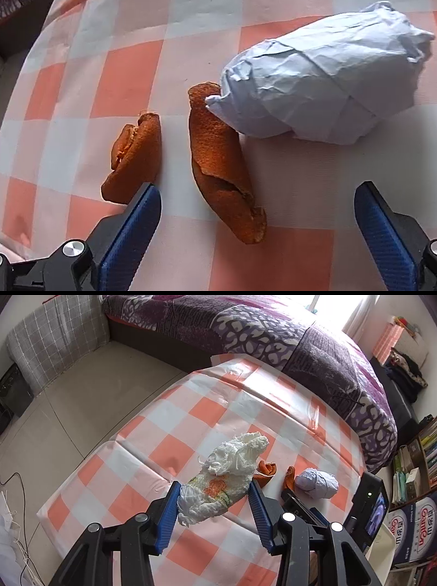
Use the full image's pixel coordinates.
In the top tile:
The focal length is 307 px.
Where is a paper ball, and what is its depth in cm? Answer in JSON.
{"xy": [324, 83], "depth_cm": 10.0}
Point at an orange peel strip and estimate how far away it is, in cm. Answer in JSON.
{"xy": [222, 170], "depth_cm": 12.6}
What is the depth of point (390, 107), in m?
0.104
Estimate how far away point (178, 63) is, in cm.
18.5
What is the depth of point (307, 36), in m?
0.111
